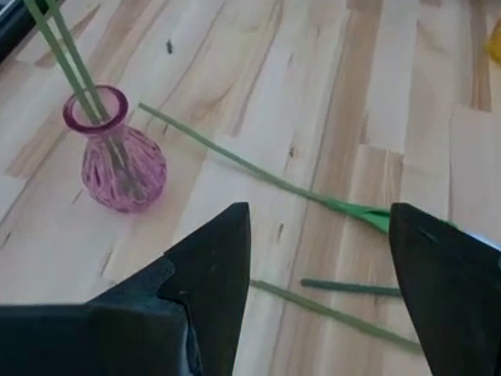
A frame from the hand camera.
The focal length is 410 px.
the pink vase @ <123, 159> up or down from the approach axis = Down
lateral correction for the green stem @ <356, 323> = 4 cm to the right
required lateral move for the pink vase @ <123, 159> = Left
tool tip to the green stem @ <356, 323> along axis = 14 cm
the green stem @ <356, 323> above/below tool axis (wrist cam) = 16 cm down
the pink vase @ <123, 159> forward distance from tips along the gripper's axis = 16 cm
